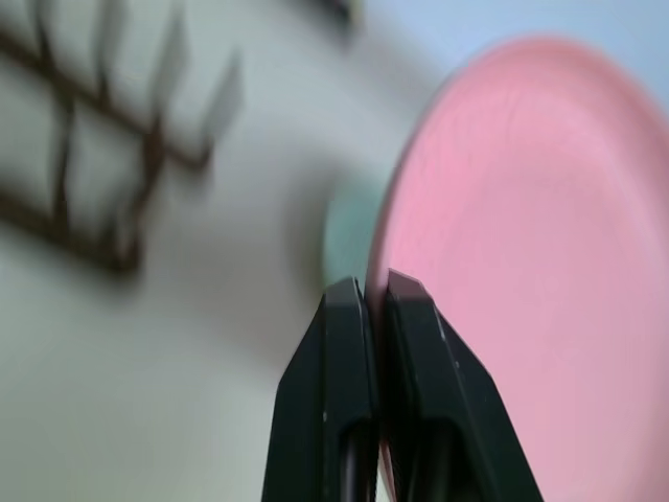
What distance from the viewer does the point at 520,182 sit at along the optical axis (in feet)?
0.481

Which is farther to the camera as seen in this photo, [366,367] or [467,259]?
[467,259]

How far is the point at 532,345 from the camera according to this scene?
13.9 centimetres

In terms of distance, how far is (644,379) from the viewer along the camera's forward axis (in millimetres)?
162

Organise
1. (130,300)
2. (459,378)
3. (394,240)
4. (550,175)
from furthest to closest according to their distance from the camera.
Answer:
(130,300)
(550,175)
(394,240)
(459,378)

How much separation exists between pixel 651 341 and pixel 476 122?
12.2cm

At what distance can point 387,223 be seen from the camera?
9.3 cm

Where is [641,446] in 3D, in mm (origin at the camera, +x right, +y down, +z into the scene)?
(117, 74, 153)

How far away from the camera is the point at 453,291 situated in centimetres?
12.5

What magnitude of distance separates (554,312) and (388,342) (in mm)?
100

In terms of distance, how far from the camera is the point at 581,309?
0.509 ft

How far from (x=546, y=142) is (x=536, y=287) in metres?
0.055

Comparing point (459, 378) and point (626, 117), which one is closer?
point (459, 378)

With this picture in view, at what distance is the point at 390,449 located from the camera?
0.237ft

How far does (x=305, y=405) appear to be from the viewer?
0.062m

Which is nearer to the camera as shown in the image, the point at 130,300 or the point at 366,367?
the point at 366,367

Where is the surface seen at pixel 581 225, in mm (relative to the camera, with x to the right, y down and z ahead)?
(99, -10, 161)

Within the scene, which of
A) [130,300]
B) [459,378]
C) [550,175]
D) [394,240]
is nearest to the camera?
[459,378]

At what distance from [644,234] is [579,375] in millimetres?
75

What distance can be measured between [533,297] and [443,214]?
49mm

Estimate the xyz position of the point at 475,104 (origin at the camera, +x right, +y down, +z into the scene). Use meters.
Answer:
(0.047, -0.047, 0.131)

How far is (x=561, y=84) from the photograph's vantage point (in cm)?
15.2
